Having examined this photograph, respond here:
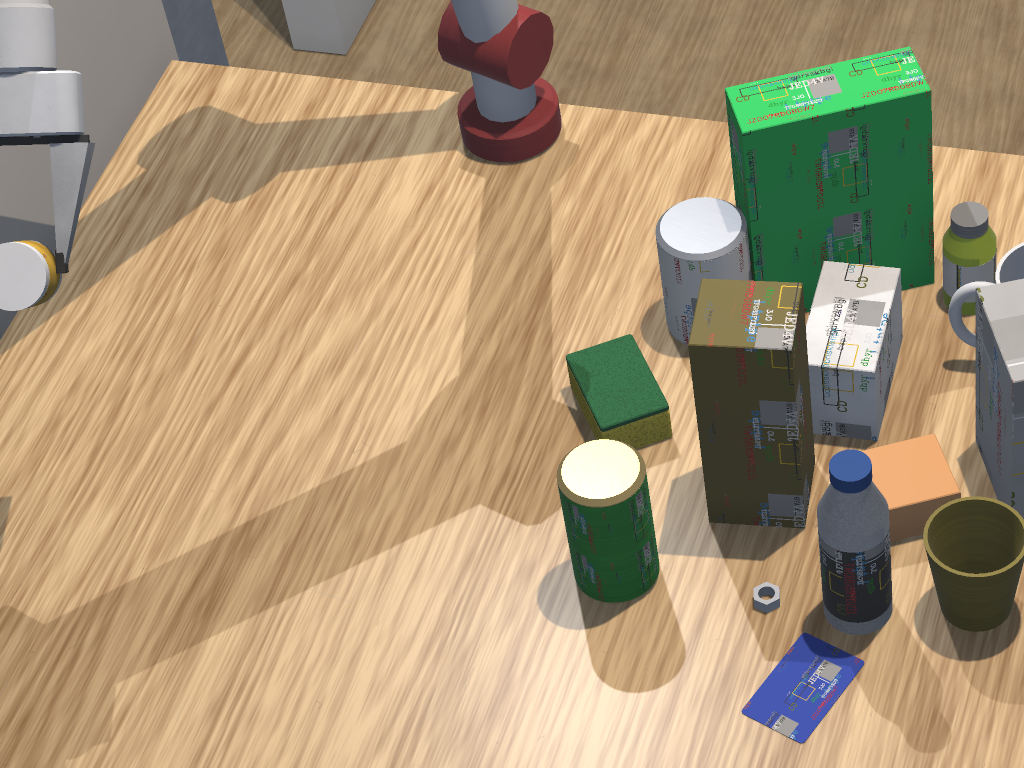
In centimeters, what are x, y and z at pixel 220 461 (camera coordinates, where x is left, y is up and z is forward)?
(24.0, -6.4, 208.6)

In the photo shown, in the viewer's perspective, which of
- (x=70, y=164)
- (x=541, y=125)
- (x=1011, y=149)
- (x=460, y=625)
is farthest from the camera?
(x=1011, y=149)

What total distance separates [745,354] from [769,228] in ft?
0.788

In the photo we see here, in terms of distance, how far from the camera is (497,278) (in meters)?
2.191

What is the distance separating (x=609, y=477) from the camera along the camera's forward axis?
1.855m

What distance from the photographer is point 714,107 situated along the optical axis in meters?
3.435

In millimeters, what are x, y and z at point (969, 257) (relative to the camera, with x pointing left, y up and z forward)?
(-368, 102, 2039)

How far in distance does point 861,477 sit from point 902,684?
0.175m

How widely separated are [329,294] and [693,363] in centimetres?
47.0

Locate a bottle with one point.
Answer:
(968, 252)

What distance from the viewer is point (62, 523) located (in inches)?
81.19

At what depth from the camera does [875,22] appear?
3.512m

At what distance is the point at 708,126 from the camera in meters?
2.289

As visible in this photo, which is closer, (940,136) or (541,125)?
(541,125)

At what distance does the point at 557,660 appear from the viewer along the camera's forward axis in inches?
74.83

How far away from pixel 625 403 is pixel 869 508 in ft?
0.943

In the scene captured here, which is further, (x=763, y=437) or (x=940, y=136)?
(x=940, y=136)

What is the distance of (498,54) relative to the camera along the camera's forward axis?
2.200m
